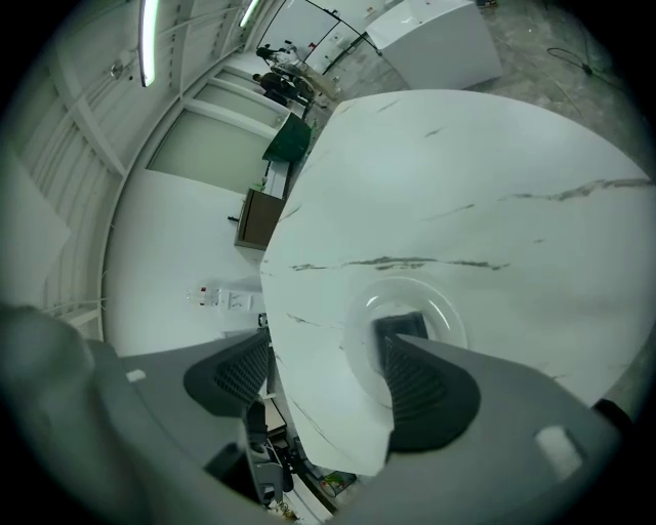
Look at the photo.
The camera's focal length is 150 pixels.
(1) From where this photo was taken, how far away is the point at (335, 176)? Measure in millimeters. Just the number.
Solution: 325
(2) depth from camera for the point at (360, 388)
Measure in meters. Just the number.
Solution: 0.183
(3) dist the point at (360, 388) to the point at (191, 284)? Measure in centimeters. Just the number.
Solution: 273.8
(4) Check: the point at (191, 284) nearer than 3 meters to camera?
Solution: Yes.
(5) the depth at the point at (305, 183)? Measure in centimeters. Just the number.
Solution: 44.5
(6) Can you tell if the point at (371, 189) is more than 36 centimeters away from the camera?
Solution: No.
